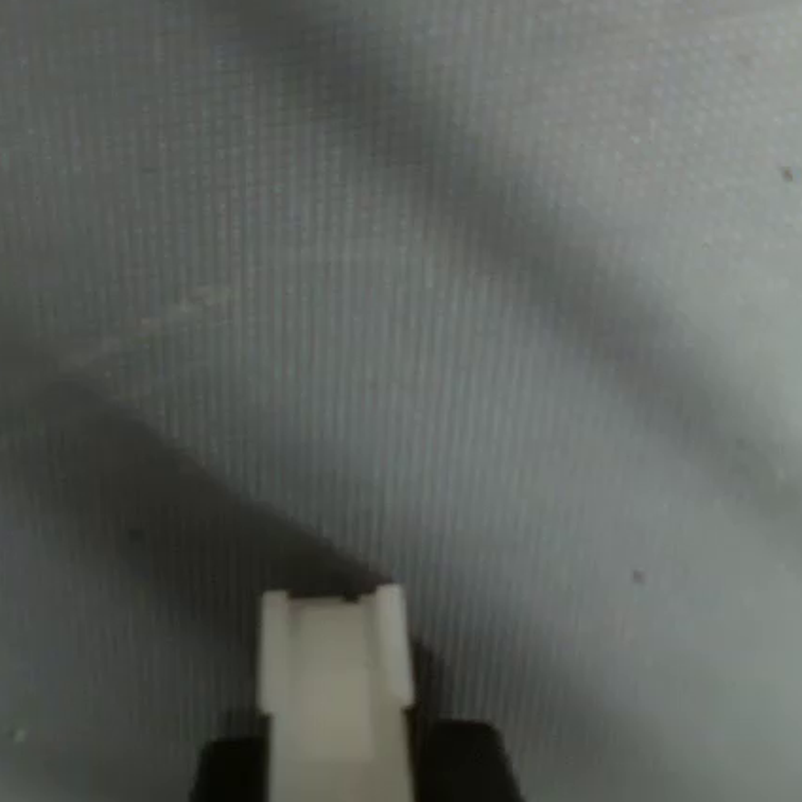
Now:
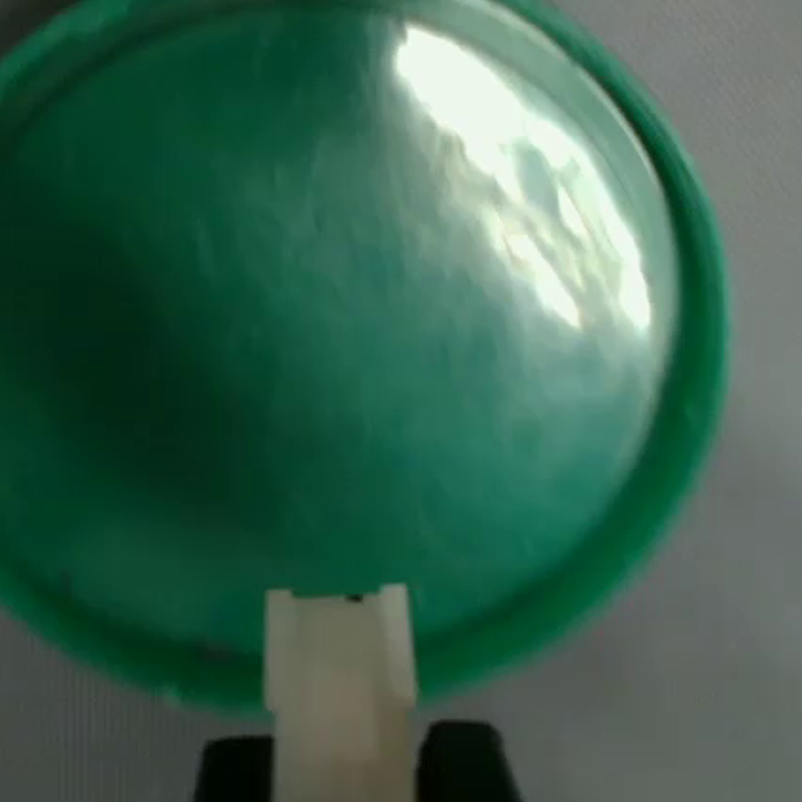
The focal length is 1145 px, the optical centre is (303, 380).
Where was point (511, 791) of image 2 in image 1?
on the gripper
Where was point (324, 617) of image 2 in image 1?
moved
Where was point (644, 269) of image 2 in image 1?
out of view
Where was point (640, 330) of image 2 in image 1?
out of view
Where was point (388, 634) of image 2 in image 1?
moved
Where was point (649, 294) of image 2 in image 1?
out of view
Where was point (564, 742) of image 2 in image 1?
out of view
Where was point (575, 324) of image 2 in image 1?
out of view
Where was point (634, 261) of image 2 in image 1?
out of view
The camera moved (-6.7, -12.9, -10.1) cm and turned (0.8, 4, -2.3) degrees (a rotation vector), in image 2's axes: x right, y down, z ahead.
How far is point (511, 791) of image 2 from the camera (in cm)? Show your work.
Same point in image 1: it moves with the camera, so can't triangulate
Depth ≈ 9.8 cm
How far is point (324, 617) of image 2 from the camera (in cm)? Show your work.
Same point in image 1: it moved, so can't triangulate
Depth ≈ 11.0 cm
